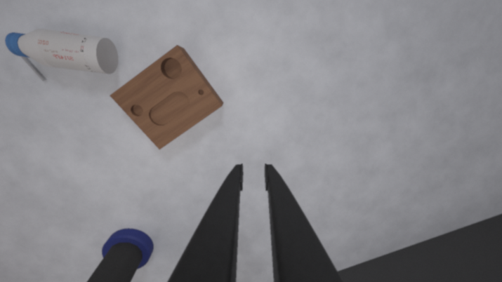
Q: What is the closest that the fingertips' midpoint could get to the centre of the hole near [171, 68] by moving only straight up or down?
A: ~13 centimeters
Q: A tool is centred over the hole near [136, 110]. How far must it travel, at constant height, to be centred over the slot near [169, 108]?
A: ~5 centimeters
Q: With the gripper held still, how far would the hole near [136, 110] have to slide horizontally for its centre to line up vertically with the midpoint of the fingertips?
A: ~16 centimeters
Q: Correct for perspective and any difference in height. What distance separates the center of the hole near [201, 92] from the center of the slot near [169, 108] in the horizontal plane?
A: ~5 centimeters
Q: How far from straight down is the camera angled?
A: ~20 deg
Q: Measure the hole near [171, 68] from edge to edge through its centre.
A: ~3 centimeters
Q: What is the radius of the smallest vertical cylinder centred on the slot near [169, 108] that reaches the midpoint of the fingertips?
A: ~12 centimeters
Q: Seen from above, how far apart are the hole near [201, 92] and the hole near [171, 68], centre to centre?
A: ~5 centimeters
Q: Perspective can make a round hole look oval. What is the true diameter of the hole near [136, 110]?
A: ~2 centimeters
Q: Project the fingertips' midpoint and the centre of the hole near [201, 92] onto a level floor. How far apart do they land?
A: ~8 centimeters
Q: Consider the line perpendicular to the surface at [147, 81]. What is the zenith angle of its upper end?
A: ~0 deg
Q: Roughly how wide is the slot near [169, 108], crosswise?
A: ~3 centimeters
